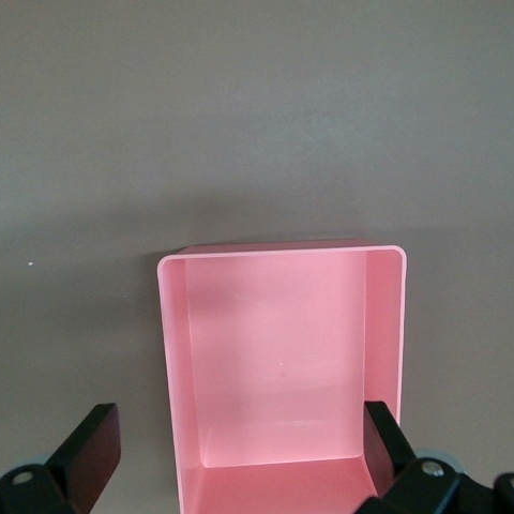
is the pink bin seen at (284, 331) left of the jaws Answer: no
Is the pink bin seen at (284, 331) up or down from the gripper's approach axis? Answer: Down.
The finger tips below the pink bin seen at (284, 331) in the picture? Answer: Yes.
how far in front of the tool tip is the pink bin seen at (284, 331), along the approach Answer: 34.5 cm.
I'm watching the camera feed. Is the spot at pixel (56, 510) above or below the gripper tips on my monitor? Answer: Below.
